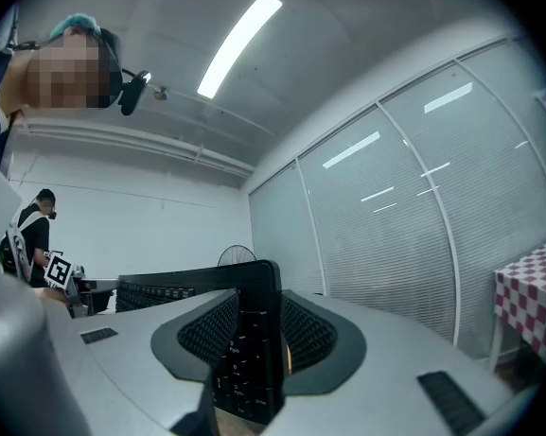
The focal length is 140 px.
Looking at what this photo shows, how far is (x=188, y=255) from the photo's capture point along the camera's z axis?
5.098ft

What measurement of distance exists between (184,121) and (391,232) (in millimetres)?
2901

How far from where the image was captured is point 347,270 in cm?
111.9

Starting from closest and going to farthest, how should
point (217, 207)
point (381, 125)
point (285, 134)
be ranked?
point (381, 125) → point (285, 134) → point (217, 207)

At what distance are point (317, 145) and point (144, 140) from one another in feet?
6.814

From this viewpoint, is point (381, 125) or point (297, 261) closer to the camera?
point (381, 125)

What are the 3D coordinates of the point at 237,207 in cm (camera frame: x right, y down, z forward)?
(-58.5, -17.1, 227.6)

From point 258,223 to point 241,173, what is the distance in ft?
2.863

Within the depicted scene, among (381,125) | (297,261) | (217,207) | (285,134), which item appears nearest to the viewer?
(381,125)

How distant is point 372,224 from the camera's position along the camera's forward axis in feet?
3.353

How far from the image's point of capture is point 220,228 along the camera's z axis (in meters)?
1.956

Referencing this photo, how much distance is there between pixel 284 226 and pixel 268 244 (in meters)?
0.354

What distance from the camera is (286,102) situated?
71.17 inches

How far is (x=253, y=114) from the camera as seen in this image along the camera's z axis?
1956mm

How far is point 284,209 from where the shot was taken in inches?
67.58

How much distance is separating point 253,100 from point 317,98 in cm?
93.1

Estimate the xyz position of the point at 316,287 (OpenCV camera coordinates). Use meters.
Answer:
(0.432, 0.672, 1.298)

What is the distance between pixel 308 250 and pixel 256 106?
2.142m

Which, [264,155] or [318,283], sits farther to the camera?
[264,155]

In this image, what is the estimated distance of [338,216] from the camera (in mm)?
1242

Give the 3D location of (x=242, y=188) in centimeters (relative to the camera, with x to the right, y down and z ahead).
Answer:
(-52.0, -51.0, 240.6)

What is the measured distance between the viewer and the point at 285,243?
1.647m

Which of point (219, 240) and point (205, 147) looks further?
point (205, 147)
